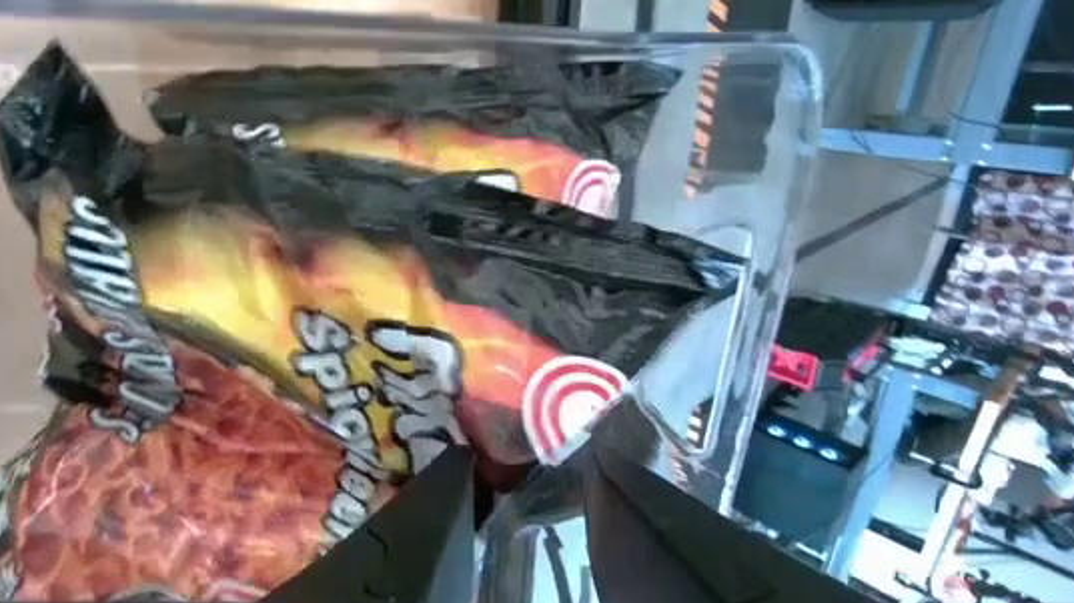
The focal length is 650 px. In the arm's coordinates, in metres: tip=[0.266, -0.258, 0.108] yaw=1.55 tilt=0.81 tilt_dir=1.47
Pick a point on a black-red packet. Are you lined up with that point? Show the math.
Black-red packet: pixel (325, 381)
Going straight down, the gripper lands at: (202, 309)
Gap right in the picture ≈ -0.020 m (measured in the arm's xy plane; from this camera angle, the point appears right of the landing spot)
Gap up in the picture ≈ 0.015 m (measured in the arm's xy plane; from this camera angle, the point appears below the landing spot)
Picture right, in the arm's axes = (cos(yaw), sin(yaw)) = (cos(1.55), sin(1.55)) = (0.021, 1.000)
Picture up, in the arm's axes = (-sin(yaw), cos(yaw)) = (-1.000, 0.021)
Move = gap right × picture right + gap up × picture up = -0.020 × (0.021, 1.000) + 0.015 × (-1.000, 0.021) = (-0.015, -0.020) m
Target = tip + move = (0.266, -0.258) + (-0.015, -0.020) = (0.251, -0.278) m
Length of the move = √((-0.015)² + (-0.020)²) = 0.025 m
Lined up (within 0.02 m)? 0.025 ≥ 0.02, so no
